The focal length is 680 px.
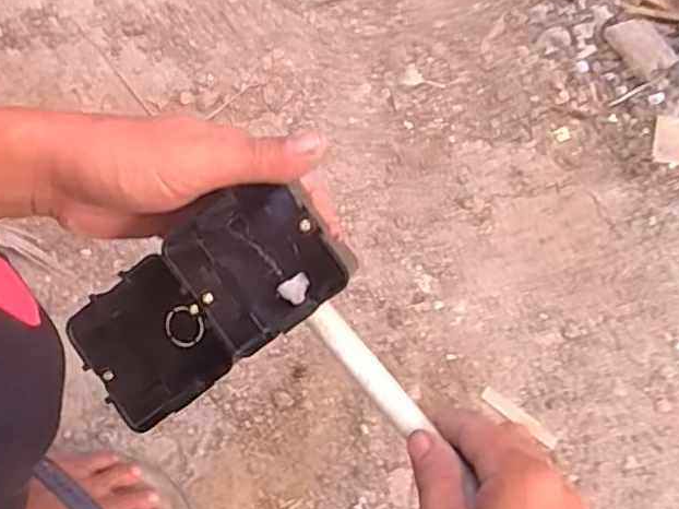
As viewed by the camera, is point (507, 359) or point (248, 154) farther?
point (507, 359)

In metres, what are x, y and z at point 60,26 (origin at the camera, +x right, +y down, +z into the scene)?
(-0.321, -0.262, 0.777)

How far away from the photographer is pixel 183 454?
581 millimetres

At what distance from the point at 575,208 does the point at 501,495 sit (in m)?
0.480

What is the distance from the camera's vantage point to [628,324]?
64.7 cm

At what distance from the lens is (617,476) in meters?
0.592

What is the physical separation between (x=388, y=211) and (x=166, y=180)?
1.366 feet

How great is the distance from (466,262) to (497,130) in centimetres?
16.5

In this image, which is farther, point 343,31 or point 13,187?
point 343,31

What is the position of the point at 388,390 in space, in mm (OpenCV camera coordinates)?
(24, 68, 344)

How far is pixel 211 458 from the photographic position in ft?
1.883

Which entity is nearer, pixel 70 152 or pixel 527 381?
pixel 70 152

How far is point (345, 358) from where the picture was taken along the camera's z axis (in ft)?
1.126

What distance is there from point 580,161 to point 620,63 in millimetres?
132

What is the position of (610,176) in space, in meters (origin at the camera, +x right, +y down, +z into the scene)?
(0.286, -0.082, 0.721)

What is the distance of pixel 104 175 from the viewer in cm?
29.8

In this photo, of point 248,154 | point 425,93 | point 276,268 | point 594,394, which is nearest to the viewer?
point 248,154

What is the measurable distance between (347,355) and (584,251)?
1.362 ft

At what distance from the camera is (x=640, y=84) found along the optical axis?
754 mm

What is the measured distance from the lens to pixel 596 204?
0.703 metres

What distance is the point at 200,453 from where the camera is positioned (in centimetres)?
57.6

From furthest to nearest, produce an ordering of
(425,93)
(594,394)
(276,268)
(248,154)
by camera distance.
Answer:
1. (425,93)
2. (594,394)
3. (276,268)
4. (248,154)

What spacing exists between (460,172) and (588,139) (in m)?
0.154
